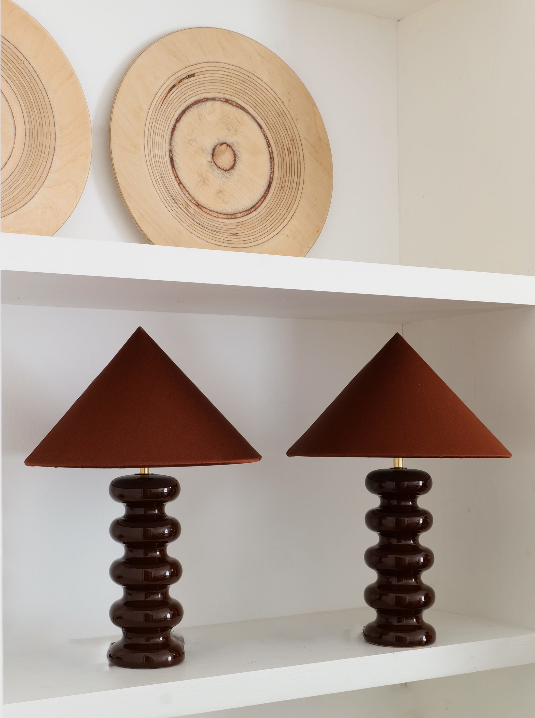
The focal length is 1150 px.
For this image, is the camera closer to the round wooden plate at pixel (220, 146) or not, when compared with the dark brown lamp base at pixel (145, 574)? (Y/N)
N
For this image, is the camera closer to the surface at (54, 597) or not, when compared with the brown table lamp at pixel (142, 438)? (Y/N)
N
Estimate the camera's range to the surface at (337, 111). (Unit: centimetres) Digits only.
215.4
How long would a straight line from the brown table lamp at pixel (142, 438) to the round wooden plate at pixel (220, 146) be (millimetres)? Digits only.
634
